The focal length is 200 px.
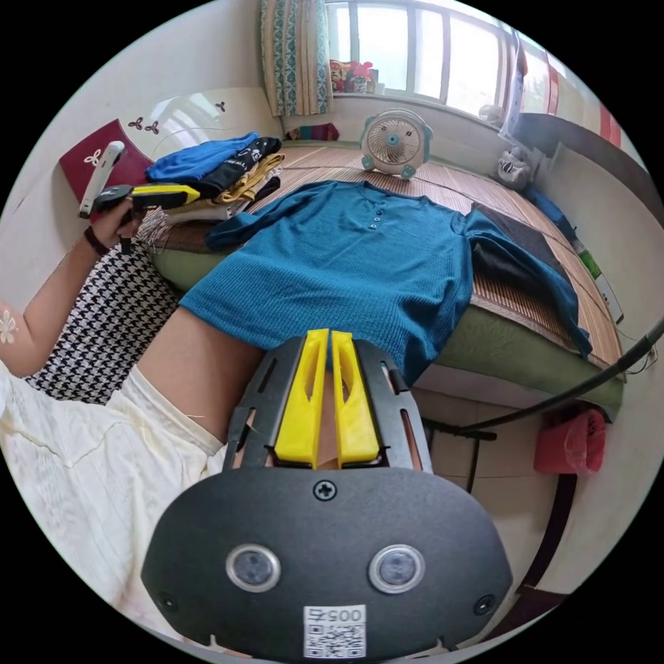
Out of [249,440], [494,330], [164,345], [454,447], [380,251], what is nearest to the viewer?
[249,440]

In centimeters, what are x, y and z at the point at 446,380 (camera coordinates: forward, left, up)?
(57.0, -37.0, -15.2)

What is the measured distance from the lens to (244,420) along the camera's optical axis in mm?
67

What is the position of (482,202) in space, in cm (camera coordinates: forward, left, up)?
(57.0, -60.6, 52.7)

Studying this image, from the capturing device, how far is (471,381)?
1.742 ft

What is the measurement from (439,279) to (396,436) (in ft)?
1.145

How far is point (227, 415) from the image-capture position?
238 mm

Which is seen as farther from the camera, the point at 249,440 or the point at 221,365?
the point at 221,365

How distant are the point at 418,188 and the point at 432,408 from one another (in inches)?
32.01

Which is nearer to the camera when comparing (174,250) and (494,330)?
(494,330)

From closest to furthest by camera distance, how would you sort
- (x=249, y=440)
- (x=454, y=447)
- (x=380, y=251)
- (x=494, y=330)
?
(x=249, y=440) → (x=494, y=330) → (x=380, y=251) → (x=454, y=447)

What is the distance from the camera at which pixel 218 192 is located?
1.121ft

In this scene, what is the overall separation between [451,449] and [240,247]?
90.7 centimetres

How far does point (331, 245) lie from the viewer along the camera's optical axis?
0.393 metres

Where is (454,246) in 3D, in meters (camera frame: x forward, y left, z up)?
(0.367, -0.266, 0.187)

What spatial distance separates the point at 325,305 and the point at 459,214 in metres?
0.543

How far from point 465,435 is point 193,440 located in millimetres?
823

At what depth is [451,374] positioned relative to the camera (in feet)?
1.742

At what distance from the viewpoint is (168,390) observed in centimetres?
19.7

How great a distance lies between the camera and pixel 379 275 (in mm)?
340

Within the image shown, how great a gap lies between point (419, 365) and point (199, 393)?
0.297m

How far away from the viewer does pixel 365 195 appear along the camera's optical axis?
0.512 meters

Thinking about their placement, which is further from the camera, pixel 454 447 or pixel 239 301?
pixel 454 447
